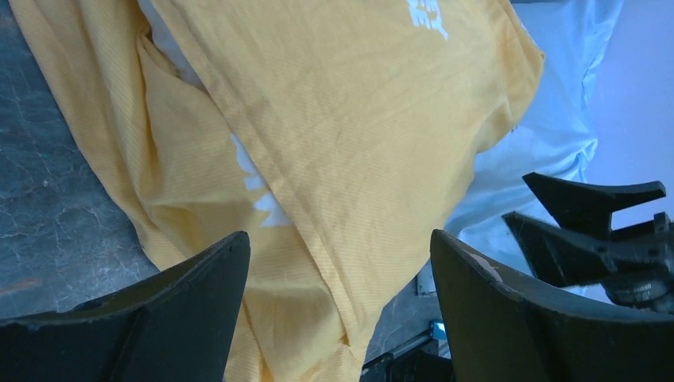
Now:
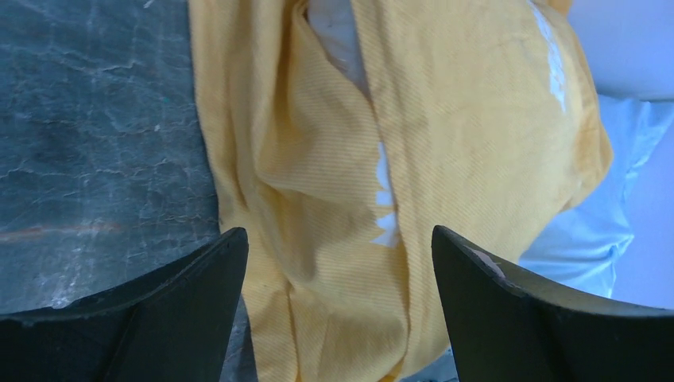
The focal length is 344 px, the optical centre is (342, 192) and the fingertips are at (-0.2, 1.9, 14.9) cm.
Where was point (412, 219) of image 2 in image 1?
[290, 193]
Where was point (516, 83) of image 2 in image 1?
[359, 32]
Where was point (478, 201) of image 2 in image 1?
[357, 155]
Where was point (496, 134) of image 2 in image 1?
[354, 89]
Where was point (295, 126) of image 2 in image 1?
[157, 144]
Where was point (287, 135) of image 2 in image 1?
[157, 154]
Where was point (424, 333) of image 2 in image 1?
[348, 292]
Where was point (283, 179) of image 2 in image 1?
[161, 196]
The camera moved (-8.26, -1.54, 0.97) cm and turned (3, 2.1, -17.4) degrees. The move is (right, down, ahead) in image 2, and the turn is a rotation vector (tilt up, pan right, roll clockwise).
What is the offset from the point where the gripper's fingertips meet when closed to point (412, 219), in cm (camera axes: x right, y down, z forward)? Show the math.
Same point in image 1: (290, 193)
Lens distortion: small
Corrected for the turn = (290, 193) rotated by (-3, -2.1, 17.4) degrees = (277, 193)
Shift in x = 277 − 412 = -135 px
Pixels from centre = 277 − 342 = -65 px
Depth = (focal length × move right − pixels from centre × move ahead) / shift = (344 × (-8.26) − (-65) × 0.97) / (-135) = (-2841.44 − (-63.05)) / (-135) = -2778.39 / (-135) = 20.6 cm
Right of the camera = (x − centre x) × depth / focal length = (412 − 342) × 20.6 / 344 = 4.2 cm
Down from the camera = (y − centre y) × depth / focal length = (219 − 192) × 20.6 / 344 = 1.6 cm
Offset = (right, down, depth) − fingertips = (4.2, 1.6, 20.6) − (-0.2, 1.9, 14.9) = (4.4, -0.3, 5.7) cm
Would closing now pinch that exact spot? no
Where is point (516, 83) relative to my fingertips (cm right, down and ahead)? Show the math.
Same point in image 1: (359, 32)
Lens distortion: small
Corrected for the turn = (359, 32) rotated by (-3, -2.1, 17.4) degrees = (390, 64)
Shift in x = 390 − 516 = -126 px
Pixels from centre = 390 − 342 = 48 px
Depth = (focal length × move right − pixels from centre × move ahead) / shift = (344 × (-8.26) − 48 × 0.97) / (-126) = (-2841.44 − 46.56) / (-126) = -2888 / (-126) = 22.9 cm
Right of the camera = (x − centre x) × depth / focal length = (516 − 342) × 22.9 / 344 = 11.6 cm
Down from the camera = (y − centre y) × depth / focal length = (83 − 192) × 22.9 / 344 = -7.3 cm
Offset = (right, down, depth) − fingertips = (11.6, -7.3, 22.9) − (-0.2, 1.9, 14.9) = (11.8, -9.2, 8.0) cm
Would closing now pinch that exact spot? no
